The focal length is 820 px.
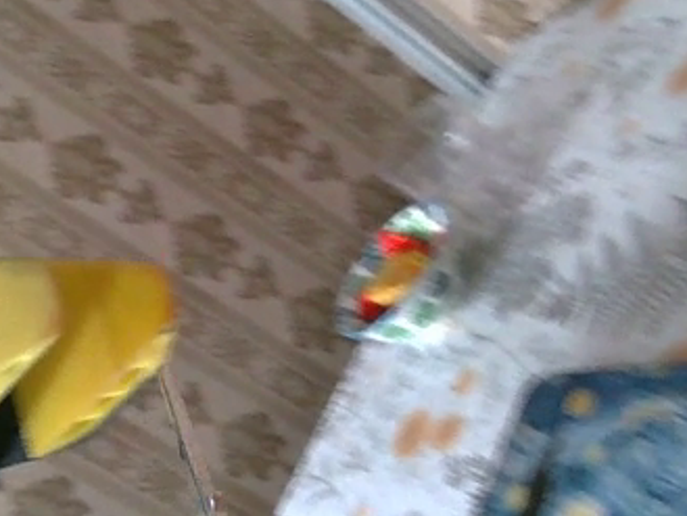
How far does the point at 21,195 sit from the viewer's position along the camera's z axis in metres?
0.705

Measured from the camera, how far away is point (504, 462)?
0.366 m

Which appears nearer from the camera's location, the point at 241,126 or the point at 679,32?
the point at 679,32

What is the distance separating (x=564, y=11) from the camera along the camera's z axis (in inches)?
31.59

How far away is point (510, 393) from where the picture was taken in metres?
0.525

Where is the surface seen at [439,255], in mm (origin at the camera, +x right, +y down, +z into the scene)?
(67, -1, 598)

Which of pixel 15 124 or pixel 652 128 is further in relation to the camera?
pixel 15 124

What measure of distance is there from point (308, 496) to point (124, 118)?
0.385 meters

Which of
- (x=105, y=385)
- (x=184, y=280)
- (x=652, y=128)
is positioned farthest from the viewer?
(x=184, y=280)

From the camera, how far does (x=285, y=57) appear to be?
84.2 cm

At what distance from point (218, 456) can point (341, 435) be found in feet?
0.481

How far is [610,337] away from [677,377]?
0.168 metres

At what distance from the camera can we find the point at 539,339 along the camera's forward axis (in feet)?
1.752

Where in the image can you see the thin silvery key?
[193, 468]

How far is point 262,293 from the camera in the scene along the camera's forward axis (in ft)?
2.615

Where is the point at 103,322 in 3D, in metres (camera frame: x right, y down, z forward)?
(-0.059, 0.016, 0.196)

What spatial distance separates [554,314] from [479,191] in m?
0.146

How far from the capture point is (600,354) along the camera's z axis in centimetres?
47.9
